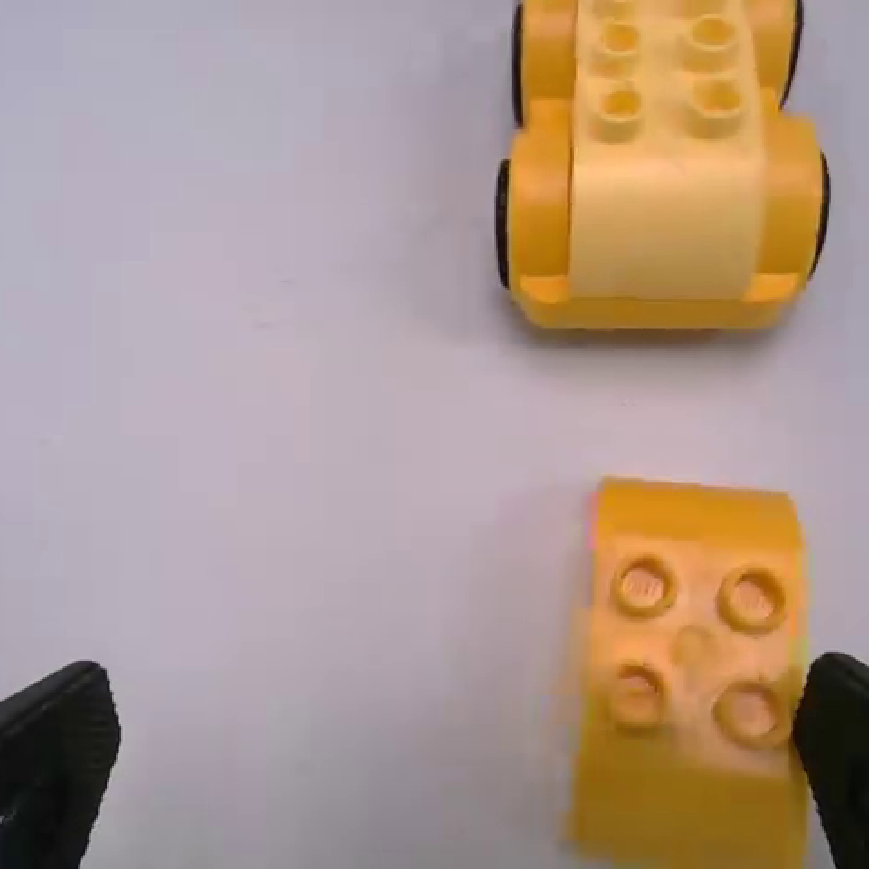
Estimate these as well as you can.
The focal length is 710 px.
The lateral and vertical move bringing the gripper in line with the yellow curved block at column 663, row 194 is 34 mm to the right and 58 mm up.
The forward offset of the yellow curved block at column 663, row 194 from the gripper's fingertips along the gripper's axis is 54 mm.
